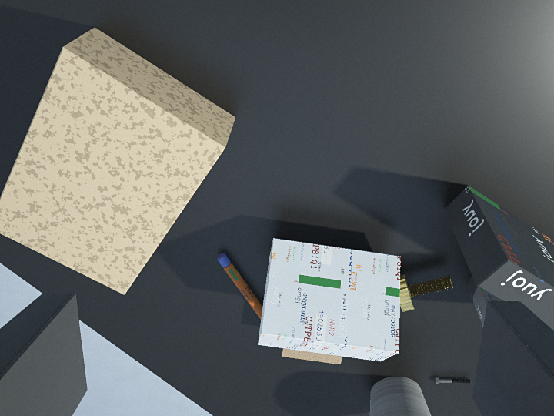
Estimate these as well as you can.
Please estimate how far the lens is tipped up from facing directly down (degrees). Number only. 33
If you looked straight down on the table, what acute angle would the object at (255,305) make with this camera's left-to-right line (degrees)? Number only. 62
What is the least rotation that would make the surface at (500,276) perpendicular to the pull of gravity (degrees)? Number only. 0
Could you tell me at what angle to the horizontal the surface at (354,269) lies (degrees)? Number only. 58
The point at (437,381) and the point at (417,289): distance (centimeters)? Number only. 13.2
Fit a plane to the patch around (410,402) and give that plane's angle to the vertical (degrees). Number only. 8
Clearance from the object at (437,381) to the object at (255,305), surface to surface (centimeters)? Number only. 16.0
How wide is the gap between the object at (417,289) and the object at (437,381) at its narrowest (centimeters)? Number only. 11.2
